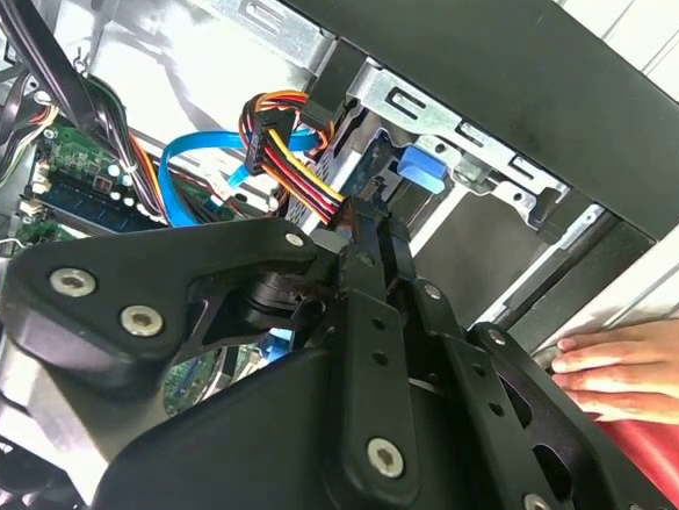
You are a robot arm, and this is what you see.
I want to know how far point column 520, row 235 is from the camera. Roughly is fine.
21 centimetres
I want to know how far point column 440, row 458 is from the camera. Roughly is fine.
8 centimetres
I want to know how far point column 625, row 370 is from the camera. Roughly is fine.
39 centimetres
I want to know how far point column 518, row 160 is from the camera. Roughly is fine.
15 centimetres
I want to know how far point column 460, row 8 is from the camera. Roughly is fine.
12 centimetres
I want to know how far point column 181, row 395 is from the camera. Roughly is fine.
41 centimetres
